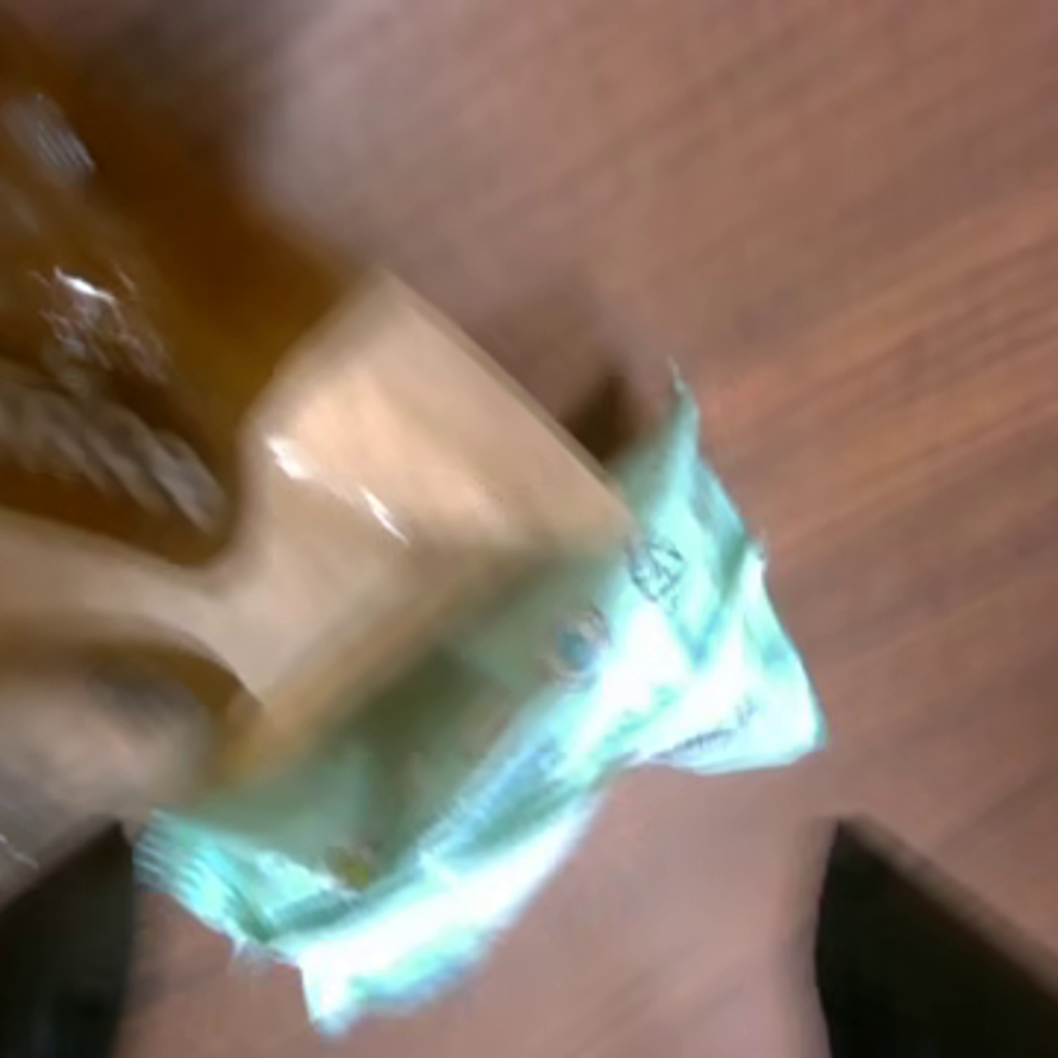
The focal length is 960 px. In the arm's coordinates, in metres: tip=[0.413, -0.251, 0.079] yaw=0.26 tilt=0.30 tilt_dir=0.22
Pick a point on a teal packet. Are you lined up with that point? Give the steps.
Teal packet: pixel (521, 739)
Going straight down, the gripper lands at: (320, 521)
Offset right in the image ≈ 0.017 m
Offset up in the image ≈ -0.010 m
Image right, in the arm's axes = (cos(yaw), sin(yaw)) = (cos(0.26), sin(0.26)) = (0.966, 0.257)
Image up, in the arm's axes = (-sin(yaw), cos(yaw)) = (-0.257, 0.966)
Move = offset right × image right + offset up × image up = 0.017 × (0.966, 0.257) + (-0.010) × (-0.257, 0.966) = (0.019, -0.005) m
Goal = tip + move = (0.413, -0.251) + (0.019, -0.005) = (0.432, -0.256) m
Distance to move = √(0.019² + (-0.005)²) = 0.01965 m
Lined up (within 0.02 m)? 0.01965 < 0.02, so yes
